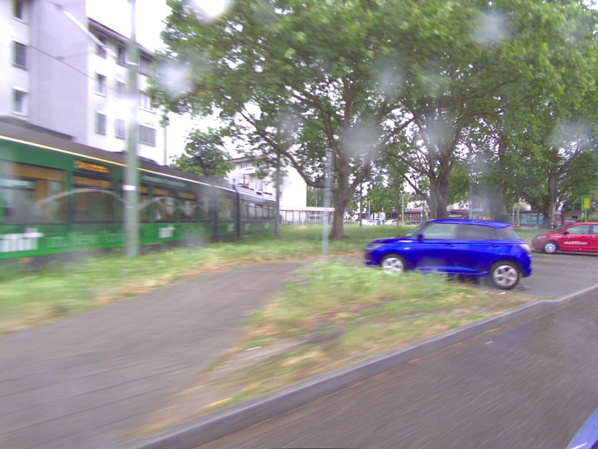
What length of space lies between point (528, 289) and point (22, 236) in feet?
35.5

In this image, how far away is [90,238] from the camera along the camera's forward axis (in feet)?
32.7

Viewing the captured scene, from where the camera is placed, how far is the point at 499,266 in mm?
7925

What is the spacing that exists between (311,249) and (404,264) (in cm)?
449

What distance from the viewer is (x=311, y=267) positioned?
773cm

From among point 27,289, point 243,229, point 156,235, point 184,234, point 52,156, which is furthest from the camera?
point 243,229

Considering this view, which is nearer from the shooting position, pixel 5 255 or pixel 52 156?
pixel 5 255

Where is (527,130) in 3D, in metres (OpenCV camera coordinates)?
(15.88, -6.27, 24.98)

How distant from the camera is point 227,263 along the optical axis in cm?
1044

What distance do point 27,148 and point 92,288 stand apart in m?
3.99

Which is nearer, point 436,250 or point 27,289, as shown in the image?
point 27,289

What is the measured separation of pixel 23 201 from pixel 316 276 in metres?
6.33

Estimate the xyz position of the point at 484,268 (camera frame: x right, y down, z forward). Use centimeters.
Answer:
(413, 93, 811)

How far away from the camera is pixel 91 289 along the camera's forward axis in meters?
6.18

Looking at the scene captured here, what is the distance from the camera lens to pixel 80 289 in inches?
235

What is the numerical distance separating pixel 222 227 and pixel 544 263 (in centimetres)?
1411

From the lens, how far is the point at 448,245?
8.39 meters

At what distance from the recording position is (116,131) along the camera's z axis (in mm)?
27943

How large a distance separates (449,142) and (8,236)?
2367cm

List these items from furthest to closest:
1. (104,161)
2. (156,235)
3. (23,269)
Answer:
(156,235) > (104,161) > (23,269)

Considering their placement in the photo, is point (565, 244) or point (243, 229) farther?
point (243, 229)

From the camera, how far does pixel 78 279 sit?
20.7ft

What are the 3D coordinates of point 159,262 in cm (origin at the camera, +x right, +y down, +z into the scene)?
(-319, 84, 869)
